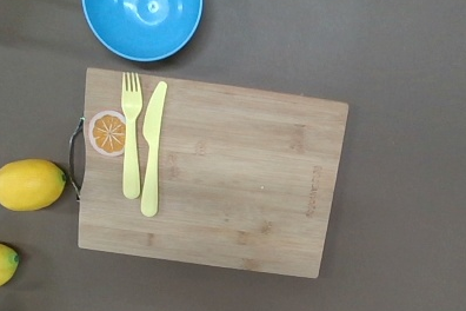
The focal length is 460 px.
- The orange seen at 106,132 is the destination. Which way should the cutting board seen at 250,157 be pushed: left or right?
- left
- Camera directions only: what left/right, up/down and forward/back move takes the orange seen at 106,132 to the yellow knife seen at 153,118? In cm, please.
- 6.1 centimetres right, 1.7 centimetres up, 0.4 centimetres back
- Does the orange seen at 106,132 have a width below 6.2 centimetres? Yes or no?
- yes
